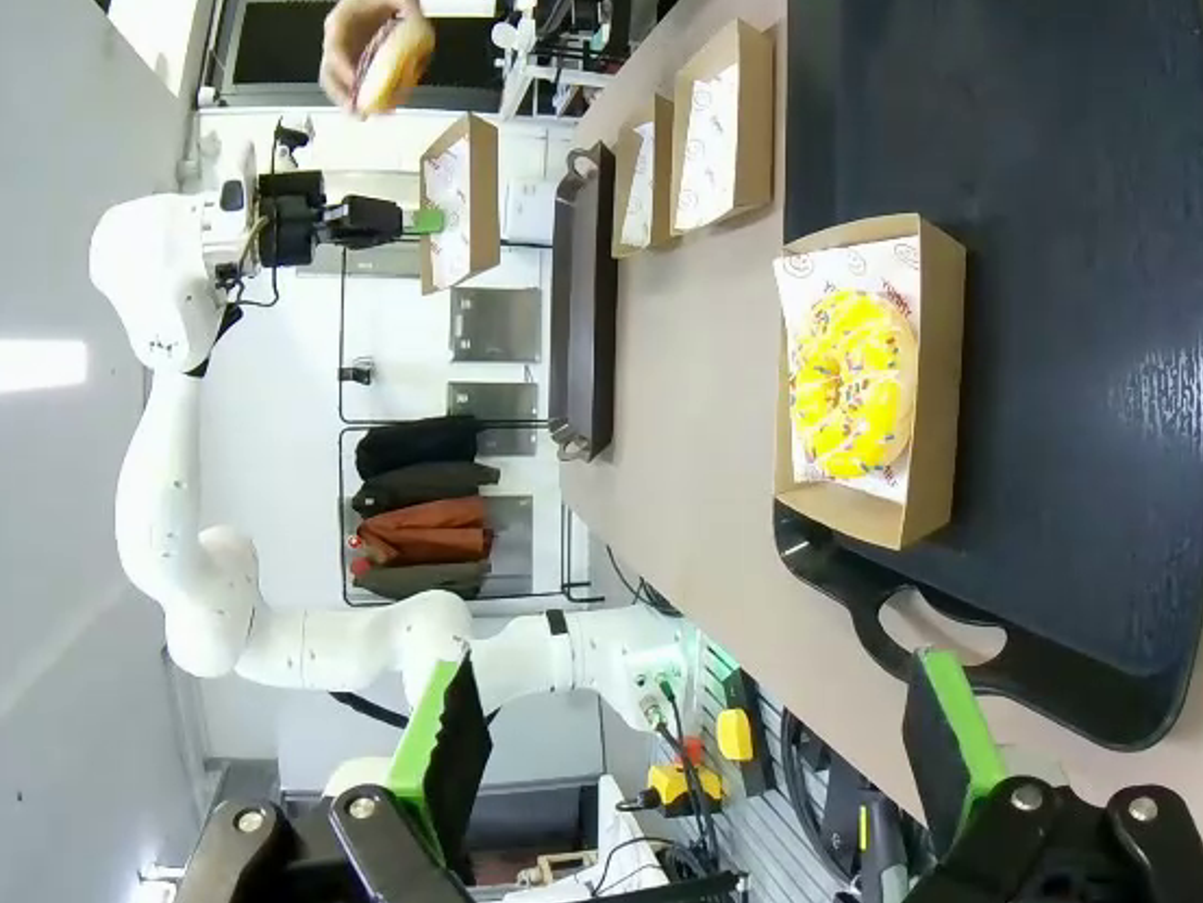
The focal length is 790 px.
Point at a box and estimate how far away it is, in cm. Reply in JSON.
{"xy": [856, 512], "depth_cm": 37.5}
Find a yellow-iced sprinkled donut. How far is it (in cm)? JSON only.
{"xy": [856, 353], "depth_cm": 36.2}
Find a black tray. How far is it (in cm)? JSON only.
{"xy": [1001, 77], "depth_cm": 29.9}
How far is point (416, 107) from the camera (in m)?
3.944
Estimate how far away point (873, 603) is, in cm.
37.9
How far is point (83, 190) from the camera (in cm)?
239.1
